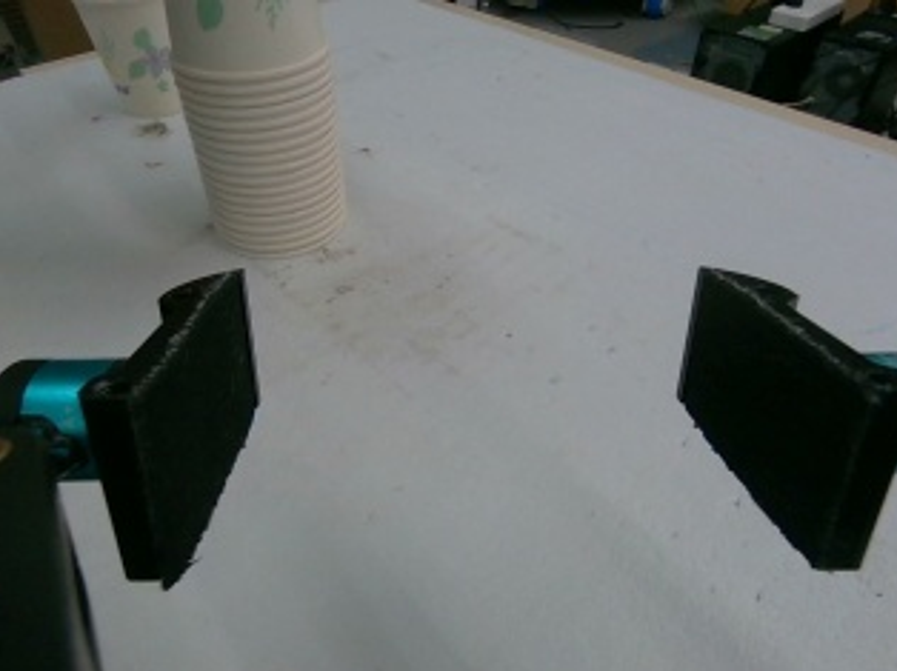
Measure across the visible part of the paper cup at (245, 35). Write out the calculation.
Physical span ≈ 6.3 cm
Opposite edges: (172, 35), (324, 35)
Span in pixels = 324 - 172 = 152 px
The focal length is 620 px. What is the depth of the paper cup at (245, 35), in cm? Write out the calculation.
Distance = focal length · physical span / span in pixels = 620 · 6.3 / 152 = 25.7 cm
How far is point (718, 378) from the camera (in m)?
0.10
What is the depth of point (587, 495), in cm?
21.7
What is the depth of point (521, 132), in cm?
42.3
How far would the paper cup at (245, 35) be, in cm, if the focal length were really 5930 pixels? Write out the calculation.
Distance = focal length · physical span / span in pixels = 5930 · 6.3 / 152 = 245.8 cm
